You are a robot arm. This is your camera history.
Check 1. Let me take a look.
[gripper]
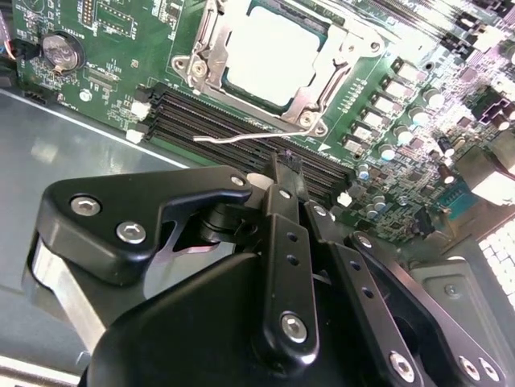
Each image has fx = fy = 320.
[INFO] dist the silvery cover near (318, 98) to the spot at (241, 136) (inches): 2
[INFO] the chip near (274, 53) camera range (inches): 7
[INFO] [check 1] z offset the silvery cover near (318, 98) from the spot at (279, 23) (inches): 1
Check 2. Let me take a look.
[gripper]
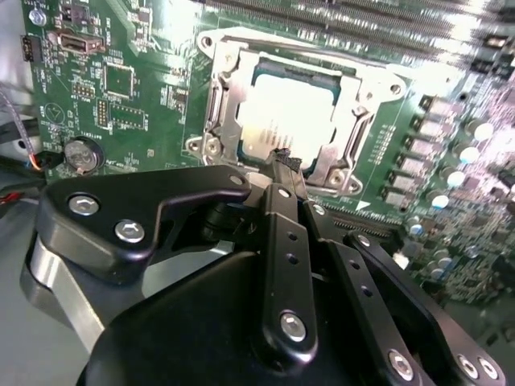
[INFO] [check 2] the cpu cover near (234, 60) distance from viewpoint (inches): 6
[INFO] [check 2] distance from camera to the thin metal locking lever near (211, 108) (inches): 6
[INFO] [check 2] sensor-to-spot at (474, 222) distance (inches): 7
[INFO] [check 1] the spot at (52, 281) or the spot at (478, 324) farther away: spot at (478, 324)
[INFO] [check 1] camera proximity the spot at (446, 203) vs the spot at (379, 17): spot at (379, 17)
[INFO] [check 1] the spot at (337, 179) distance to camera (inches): 9
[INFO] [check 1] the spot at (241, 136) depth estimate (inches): 8
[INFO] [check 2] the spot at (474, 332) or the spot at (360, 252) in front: spot at (360, 252)
